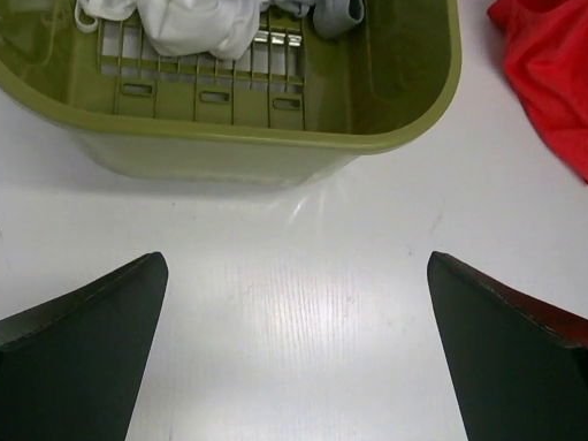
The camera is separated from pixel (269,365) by 37.6cm.
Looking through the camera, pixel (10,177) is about 35.6cm away.
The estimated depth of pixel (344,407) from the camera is 38.4cm.
